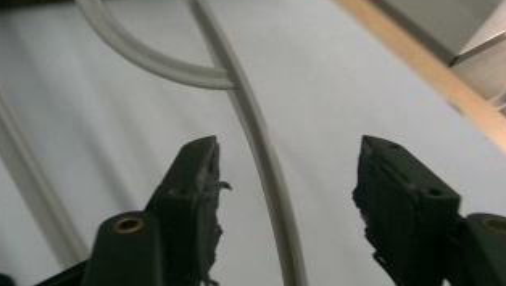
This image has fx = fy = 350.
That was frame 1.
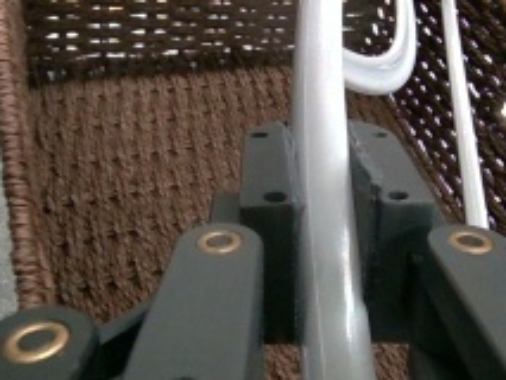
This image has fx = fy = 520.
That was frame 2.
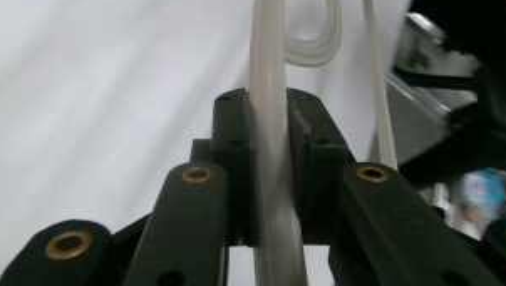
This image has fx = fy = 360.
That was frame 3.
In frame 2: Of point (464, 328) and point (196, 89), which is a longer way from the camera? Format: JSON {"result": "point (196, 89)"}
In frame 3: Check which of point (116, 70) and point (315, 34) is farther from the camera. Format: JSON {"result": "point (315, 34)"}
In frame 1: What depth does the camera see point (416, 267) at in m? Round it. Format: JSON {"result_m": 0.08}
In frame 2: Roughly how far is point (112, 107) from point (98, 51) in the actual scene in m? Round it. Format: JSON {"result_m": 0.04}
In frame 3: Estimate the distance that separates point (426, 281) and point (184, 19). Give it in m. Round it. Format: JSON {"result_m": 0.28}
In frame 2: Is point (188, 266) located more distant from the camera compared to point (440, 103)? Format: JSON {"result": false}
